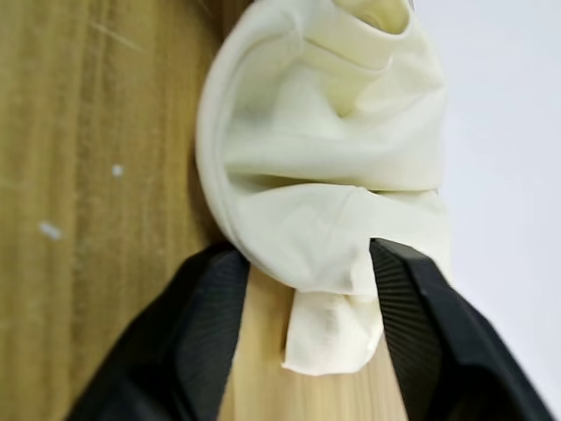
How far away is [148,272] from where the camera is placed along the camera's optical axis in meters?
0.079

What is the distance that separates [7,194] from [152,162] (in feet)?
0.116

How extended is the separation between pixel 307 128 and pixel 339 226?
0.140 ft

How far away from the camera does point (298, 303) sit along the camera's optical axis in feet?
0.422

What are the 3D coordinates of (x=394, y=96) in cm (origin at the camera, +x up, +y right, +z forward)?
(6.8, 5.8, 14.0)

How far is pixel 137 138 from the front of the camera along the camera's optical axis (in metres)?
0.080

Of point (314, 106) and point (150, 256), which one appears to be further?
point (314, 106)

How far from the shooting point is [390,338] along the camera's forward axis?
0.272 ft

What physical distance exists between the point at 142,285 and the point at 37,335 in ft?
0.093

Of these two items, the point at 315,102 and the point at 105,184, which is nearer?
the point at 105,184

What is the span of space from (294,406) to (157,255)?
0.119 meters

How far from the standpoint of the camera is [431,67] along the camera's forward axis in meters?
0.145

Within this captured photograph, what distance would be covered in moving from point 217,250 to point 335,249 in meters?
0.055

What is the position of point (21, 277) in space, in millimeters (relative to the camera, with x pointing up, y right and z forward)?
(-14, -68, 68)

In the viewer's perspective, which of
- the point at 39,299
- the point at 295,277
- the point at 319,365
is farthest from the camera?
the point at 319,365

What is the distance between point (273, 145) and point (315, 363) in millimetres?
107

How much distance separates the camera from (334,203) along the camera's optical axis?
110mm

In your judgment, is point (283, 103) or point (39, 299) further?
point (283, 103)

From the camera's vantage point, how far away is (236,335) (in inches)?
3.06

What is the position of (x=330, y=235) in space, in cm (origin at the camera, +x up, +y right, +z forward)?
(-0.4, 1.9, 10.9)

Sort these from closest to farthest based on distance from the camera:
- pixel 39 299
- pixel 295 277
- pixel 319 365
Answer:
pixel 39 299
pixel 295 277
pixel 319 365

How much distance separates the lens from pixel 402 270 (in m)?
0.070

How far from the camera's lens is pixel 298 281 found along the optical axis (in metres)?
0.099
